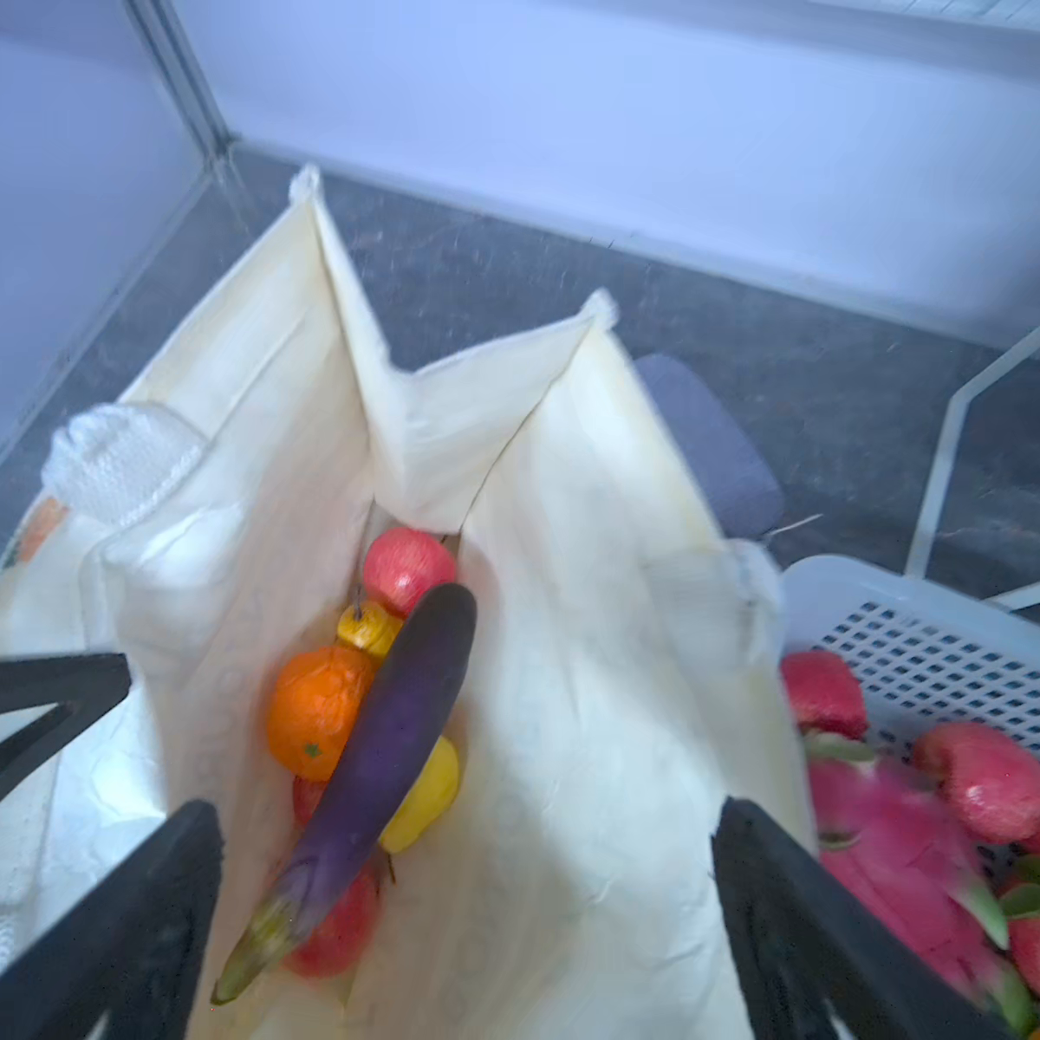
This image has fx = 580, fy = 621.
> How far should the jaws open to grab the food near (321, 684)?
1.9 inches
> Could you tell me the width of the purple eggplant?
1.3 inches
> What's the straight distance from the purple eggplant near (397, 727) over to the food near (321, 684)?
2.0 inches
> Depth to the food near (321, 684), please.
12.6 inches
